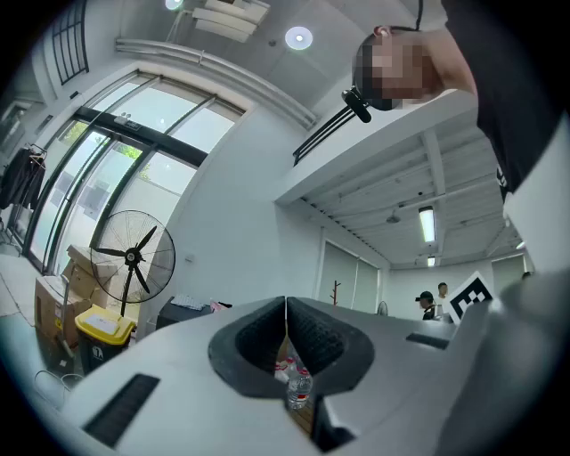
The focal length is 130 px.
<question>How far from the camera would you say the spot at pixel <271, 283> is? (in feet) No need to be exact.</question>
<answer>~6 feet</answer>
<question>Give the depth of the spot at pixel <196, 130> relative to the camera. (in feet) No need to be exact.</question>
<answer>~7 feet</answer>
<question>Find the distance between the spot at pixel <392, 230> and the camera. (in feet) No need to be exact.</question>
<answer>~9 feet</answer>
<question>Who is nearer to the camera, the spot at pixel <391, 236> or the dark washing machine at pixel <187, 314>?</question>
<answer>The dark washing machine at pixel <187, 314></answer>
